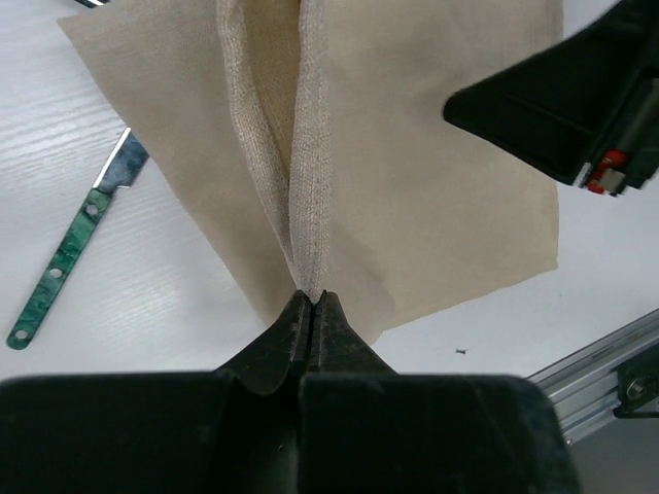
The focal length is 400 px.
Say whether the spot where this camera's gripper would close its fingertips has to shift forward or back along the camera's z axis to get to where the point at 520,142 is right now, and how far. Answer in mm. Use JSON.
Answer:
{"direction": "forward", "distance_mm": 40}

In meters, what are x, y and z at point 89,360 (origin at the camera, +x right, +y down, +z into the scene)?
(-0.166, 0.074, 0.272)

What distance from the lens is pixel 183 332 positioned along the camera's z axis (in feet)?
0.940

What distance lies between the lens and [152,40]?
219 mm

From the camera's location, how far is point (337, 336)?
0.096 meters

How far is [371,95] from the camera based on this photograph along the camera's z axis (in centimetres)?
26.7

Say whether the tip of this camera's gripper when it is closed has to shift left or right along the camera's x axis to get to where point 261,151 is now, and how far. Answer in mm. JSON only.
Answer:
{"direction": "left", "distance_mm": 20}

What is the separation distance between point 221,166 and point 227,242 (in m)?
0.052

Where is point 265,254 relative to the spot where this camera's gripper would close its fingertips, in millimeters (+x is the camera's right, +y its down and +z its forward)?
(-41, -15, 132)

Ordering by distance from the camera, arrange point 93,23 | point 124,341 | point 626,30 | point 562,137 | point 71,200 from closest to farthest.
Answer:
point 626,30 → point 562,137 → point 93,23 → point 71,200 → point 124,341

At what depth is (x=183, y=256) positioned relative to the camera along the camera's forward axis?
0.883 feet

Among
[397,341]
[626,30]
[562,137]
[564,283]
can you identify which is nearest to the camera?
[626,30]

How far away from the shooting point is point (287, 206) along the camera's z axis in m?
0.142

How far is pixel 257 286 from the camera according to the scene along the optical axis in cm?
29.0

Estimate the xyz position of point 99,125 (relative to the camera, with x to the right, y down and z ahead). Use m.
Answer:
(-0.135, -0.074, 0.230)

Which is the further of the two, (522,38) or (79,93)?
(522,38)

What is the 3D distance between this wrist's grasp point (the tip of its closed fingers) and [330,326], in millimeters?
47

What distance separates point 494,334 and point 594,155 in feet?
0.813

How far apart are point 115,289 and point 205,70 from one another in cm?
15.0

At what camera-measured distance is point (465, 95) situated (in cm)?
19.9

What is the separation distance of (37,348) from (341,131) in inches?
9.61

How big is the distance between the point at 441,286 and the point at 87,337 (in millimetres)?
267

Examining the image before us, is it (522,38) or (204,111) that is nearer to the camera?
(204,111)

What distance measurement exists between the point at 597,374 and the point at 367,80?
1.358ft

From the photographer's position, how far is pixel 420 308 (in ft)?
1.118

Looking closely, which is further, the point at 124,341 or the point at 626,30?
the point at 124,341

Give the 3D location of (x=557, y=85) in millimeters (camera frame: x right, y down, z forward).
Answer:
(97, -72, 171)
